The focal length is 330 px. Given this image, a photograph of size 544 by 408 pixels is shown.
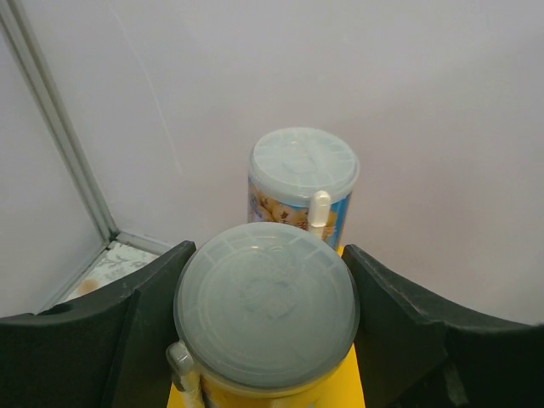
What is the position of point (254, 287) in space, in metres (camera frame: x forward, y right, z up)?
(0.116, -0.007, -0.028)

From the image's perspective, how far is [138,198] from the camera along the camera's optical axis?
685 mm

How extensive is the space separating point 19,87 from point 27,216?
0.735ft

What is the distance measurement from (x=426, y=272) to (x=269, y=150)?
46.4 centimetres

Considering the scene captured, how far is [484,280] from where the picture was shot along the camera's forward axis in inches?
20.62

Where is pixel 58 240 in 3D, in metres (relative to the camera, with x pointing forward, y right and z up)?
(0.676, -0.445, -0.067)

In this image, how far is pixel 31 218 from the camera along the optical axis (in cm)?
60.3

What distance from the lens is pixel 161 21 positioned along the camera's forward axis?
416 mm

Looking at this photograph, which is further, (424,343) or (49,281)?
(49,281)

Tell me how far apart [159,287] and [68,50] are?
548 millimetres

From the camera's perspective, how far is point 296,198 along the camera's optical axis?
0.573 ft

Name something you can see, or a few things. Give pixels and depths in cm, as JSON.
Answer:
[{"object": "metal wall rail", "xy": [59, 144], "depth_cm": 61.1}, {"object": "pale lid", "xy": [265, 307], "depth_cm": 11.2}]

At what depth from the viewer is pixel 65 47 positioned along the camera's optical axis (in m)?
0.491

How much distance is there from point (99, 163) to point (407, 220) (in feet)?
1.904

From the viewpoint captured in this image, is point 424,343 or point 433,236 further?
point 433,236

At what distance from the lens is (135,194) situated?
0.679 meters

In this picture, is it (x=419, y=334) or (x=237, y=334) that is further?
(x=237, y=334)

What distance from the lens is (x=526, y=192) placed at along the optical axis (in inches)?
16.05
